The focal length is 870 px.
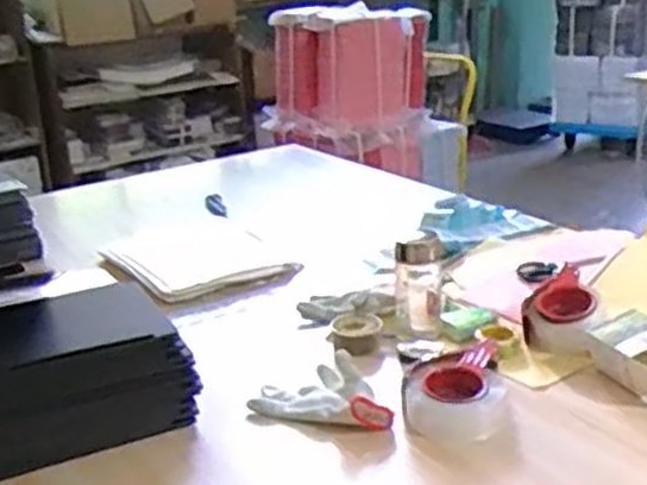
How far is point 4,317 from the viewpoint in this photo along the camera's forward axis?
118.0 cm

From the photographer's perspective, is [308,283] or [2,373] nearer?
[2,373]

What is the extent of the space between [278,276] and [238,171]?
1.285 meters

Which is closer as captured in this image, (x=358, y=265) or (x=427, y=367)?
(x=427, y=367)

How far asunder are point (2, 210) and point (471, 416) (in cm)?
111.3

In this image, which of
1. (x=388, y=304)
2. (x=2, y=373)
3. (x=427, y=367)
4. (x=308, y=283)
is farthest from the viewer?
(x=308, y=283)

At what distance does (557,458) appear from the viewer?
102.0 cm

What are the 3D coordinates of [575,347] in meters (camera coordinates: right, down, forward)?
(0.359, 0.151, 1.268)

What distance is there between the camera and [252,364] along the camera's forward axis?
1293 millimetres

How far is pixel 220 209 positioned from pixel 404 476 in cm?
107.9

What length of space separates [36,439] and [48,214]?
143.1 centimetres

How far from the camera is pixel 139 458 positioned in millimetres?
1088

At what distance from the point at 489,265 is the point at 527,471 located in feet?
1.890

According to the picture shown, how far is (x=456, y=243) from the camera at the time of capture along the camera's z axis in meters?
1.673

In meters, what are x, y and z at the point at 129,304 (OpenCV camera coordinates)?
(-0.263, 0.085, 1.171)

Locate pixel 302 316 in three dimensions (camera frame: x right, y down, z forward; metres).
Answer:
(-0.035, 0.123, 1.443)

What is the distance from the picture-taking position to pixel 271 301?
151.2 cm

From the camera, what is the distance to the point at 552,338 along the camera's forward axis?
4.216 ft

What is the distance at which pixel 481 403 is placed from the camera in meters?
1.101

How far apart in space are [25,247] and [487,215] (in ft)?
3.155

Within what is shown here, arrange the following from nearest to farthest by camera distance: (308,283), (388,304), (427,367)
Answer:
(427,367)
(388,304)
(308,283)

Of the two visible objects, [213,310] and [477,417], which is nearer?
[477,417]

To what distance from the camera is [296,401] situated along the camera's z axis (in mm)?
1162
